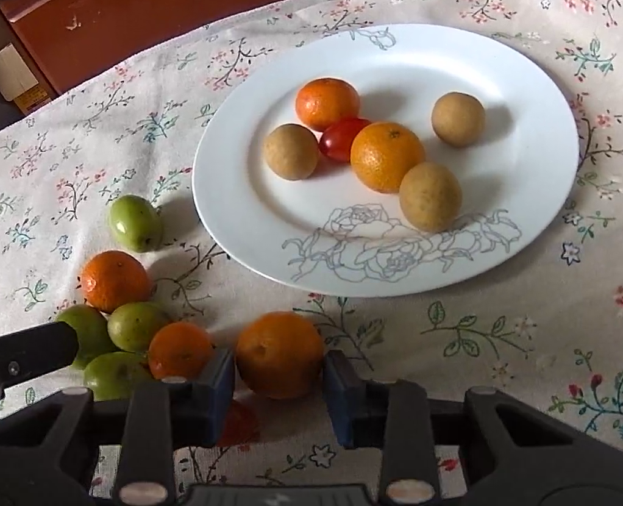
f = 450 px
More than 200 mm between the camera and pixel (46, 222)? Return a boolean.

true

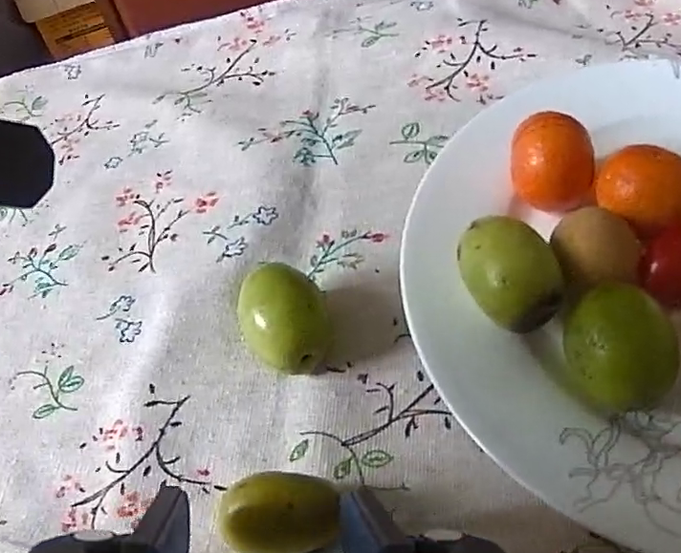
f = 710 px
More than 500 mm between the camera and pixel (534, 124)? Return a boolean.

false

